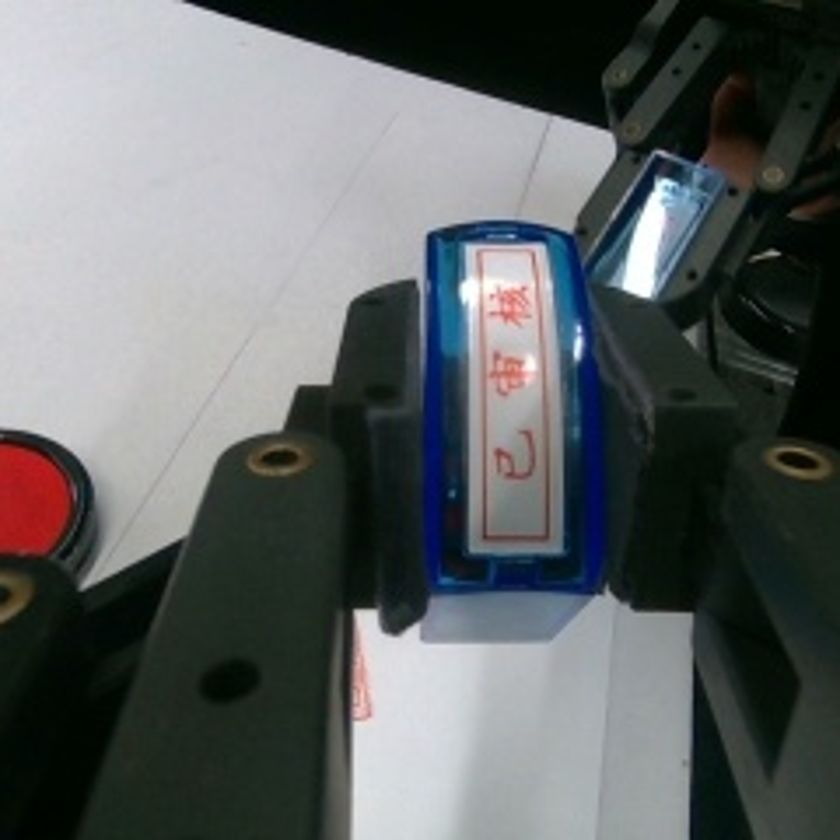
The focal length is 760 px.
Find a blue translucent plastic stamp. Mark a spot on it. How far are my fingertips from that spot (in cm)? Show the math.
Where the fingertips would meet: pixel (478, 387), depth ≈ 10.8 cm
Blue translucent plastic stamp: pixel (512, 470), depth ≈ 8.4 cm
Forward = object depth - fingertip depth = 8.4 - 10.8 = -2.4 cm
Right of the fingertips ≈ 0.3 cm
Down from the fingertips ≈ 1.0 cm
Total distance = sqrt(forward^2 + right^2 + down^2) = sqrt((-2.4)^2 + 0.3^2 + 1.0^2) = 2.6 cm
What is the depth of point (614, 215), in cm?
21.2
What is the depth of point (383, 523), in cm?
8.5
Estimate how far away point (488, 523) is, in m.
0.085
